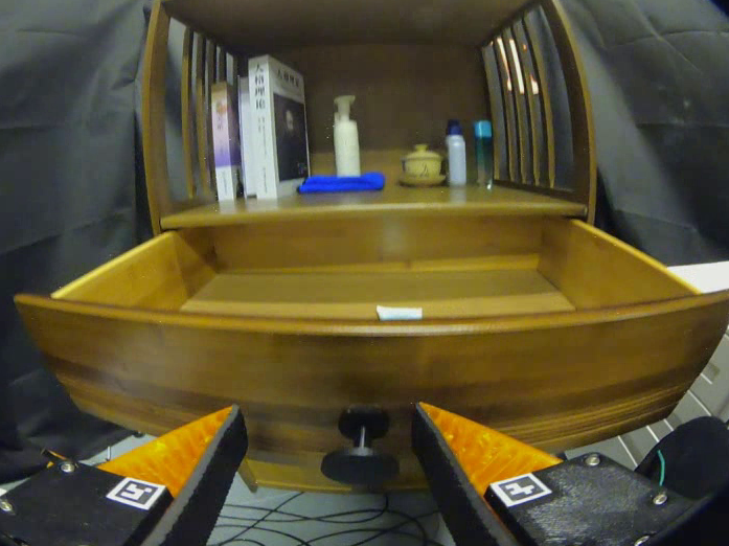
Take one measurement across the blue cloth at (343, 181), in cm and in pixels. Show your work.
Physical span: about 13.5 cm
Edge pixels: (301, 184), (383, 180)
Apparent span = sqrt((383 - 301)^2 + (184 - 180)^2) = 82 px
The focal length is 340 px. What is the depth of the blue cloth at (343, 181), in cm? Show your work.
Depth = focal length * physical span / apparent span = 340 * 13.5 / 82 = 56.0 cm
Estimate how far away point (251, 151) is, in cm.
51.3
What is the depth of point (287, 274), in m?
0.480
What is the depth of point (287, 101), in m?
0.506
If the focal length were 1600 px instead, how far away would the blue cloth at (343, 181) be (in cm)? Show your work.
Depth = focal length * physical span / apparent span = 1600 * 13.5 / 82 = 263.4 cm
